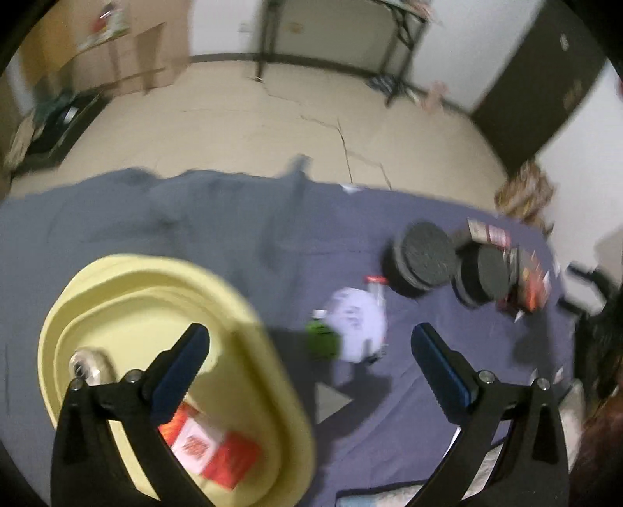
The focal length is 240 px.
From the camera's viewpoint, the closer of the yellow basin at <273, 363> and pixel <301, 136> is the yellow basin at <273, 363>.
Between pixel <375, 339> and the yellow basin at <273, 363>, the distance is 95 millimeters.
The real-world distance between pixel <390, 371> and pixel <318, 68> is approximately 2162 millimeters.
